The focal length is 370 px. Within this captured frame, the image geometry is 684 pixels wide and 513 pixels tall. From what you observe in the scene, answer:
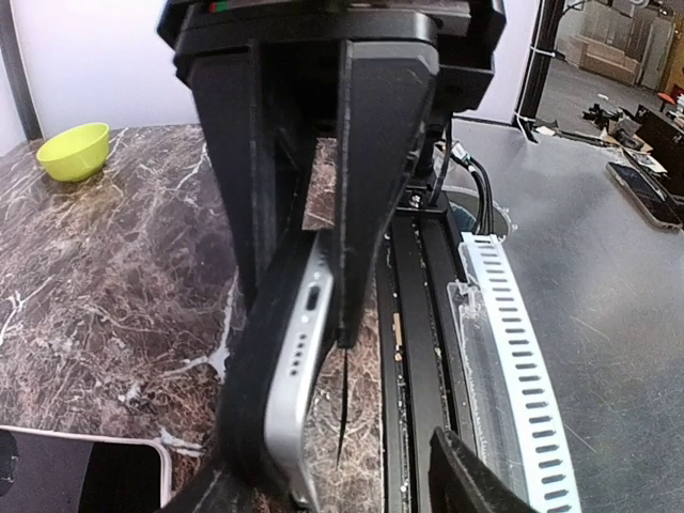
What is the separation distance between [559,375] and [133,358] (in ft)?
1.04

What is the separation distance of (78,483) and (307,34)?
24.8 centimetres

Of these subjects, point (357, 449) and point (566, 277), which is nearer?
point (357, 449)

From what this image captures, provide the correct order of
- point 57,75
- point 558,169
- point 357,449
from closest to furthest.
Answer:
1. point 357,449
2. point 558,169
3. point 57,75

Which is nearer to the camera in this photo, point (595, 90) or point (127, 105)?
point (127, 105)

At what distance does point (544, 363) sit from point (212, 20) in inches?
11.32

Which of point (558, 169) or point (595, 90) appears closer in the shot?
point (558, 169)

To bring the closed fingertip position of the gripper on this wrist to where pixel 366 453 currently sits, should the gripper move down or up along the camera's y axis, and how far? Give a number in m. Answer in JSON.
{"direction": "down", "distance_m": 0.062}

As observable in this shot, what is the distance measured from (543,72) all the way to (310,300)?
637 mm

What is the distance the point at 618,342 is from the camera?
248 mm

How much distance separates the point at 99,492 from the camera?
0.15m

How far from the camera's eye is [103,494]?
15.1 centimetres

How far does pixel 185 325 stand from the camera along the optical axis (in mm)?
259

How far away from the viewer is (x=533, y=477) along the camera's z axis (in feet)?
0.58

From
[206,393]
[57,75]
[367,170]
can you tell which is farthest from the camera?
[57,75]

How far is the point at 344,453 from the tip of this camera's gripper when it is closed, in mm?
121

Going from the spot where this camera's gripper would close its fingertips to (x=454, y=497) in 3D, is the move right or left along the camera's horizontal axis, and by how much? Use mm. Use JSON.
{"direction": "right", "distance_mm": 22}

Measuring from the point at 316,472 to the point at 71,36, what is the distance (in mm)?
801

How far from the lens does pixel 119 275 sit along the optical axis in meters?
0.29

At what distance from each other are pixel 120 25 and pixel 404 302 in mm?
663

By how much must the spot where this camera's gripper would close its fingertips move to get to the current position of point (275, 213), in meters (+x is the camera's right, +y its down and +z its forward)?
(-0.019, -0.067, 0.011)

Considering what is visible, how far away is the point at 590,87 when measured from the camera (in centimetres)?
387.6

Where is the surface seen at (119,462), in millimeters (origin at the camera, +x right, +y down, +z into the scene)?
(-125, 120, 167)

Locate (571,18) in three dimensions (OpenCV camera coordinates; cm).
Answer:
(347.2, -348.6, 376.2)

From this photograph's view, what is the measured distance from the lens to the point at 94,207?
369 mm

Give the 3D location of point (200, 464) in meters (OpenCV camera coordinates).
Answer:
(-0.079, 0.122, 0.185)

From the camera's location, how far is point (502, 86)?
541mm
